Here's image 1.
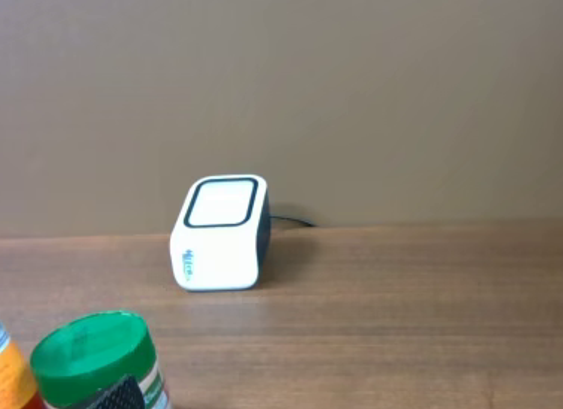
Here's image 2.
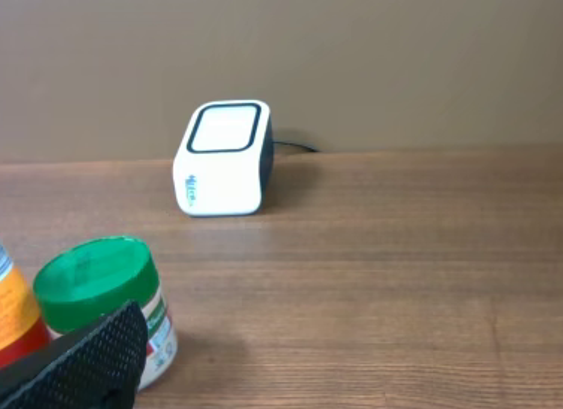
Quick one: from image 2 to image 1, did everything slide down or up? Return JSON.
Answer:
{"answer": "down"}
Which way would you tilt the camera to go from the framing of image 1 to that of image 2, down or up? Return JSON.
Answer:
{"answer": "down"}
